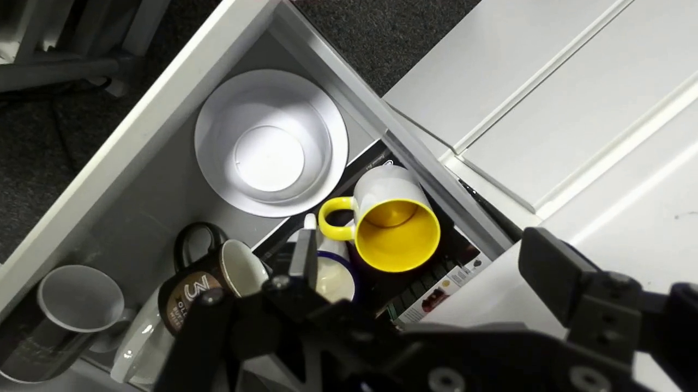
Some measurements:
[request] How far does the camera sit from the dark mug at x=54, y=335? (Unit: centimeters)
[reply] Depth: 38.1 cm.
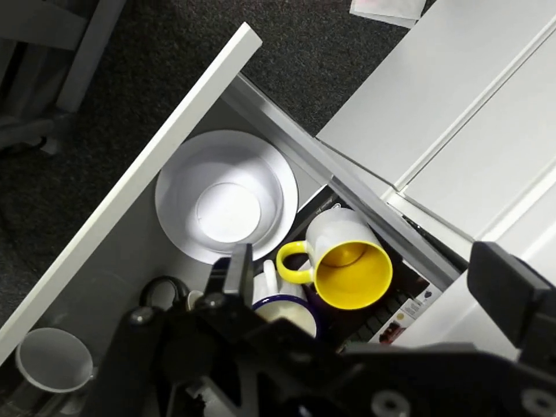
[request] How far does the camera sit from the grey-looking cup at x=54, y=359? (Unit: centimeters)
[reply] Depth: 47.4 cm.
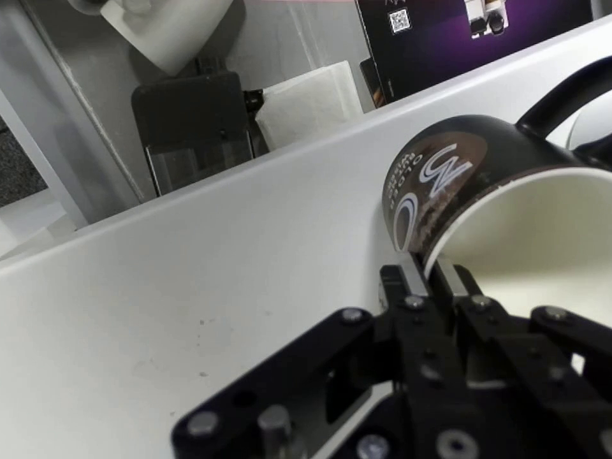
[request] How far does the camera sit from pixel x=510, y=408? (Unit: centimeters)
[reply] Depth: 8.6 cm.
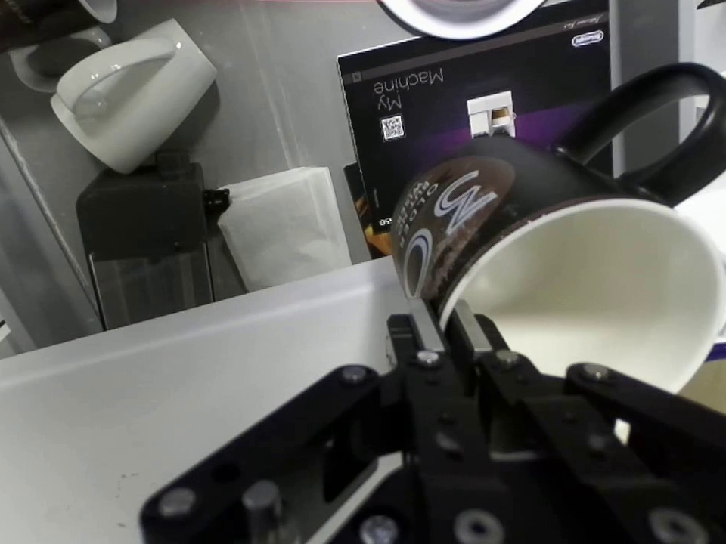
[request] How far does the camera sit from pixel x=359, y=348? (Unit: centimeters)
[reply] Depth: 28.3 cm.
